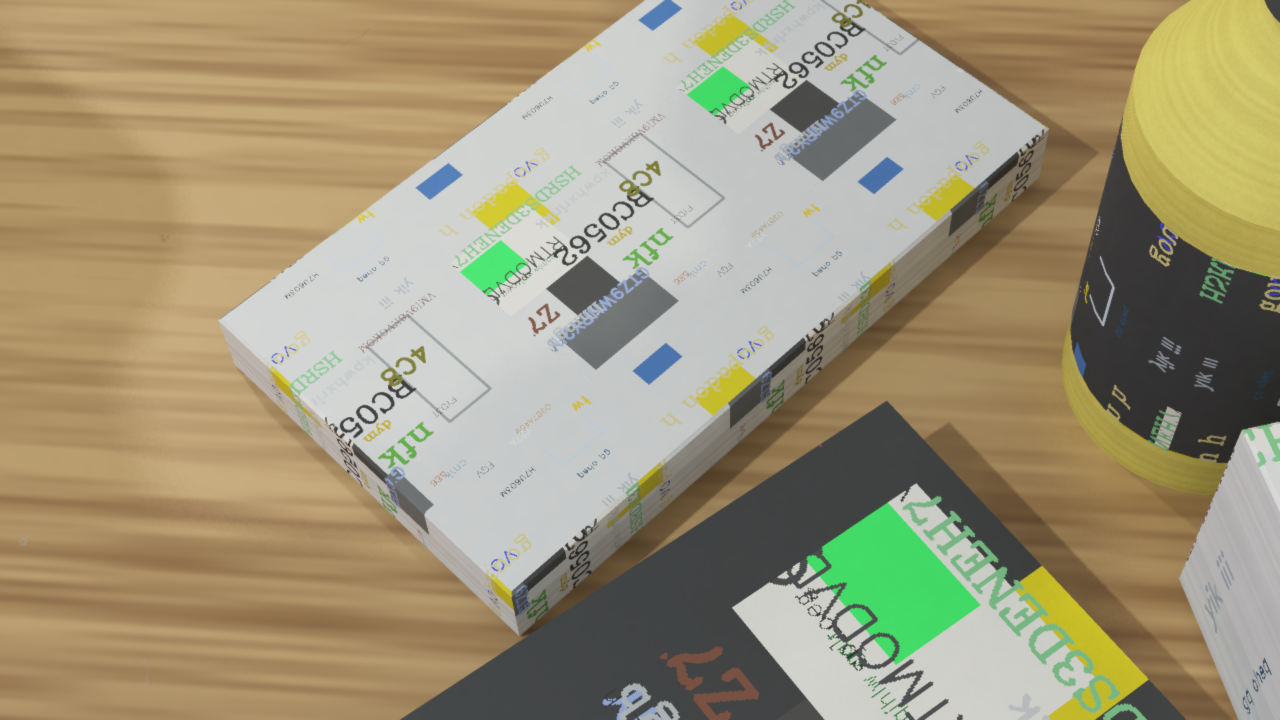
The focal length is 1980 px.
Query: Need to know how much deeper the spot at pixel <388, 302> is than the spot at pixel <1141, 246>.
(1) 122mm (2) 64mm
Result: (2) 64mm
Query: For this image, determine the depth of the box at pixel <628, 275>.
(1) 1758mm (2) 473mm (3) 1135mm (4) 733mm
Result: (2) 473mm
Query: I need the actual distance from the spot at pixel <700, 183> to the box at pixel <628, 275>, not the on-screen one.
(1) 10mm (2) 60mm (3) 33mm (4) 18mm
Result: (3) 33mm
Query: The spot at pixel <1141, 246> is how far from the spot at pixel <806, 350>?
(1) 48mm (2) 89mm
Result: (2) 89mm
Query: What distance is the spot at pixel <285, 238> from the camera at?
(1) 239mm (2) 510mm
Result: (2) 510mm
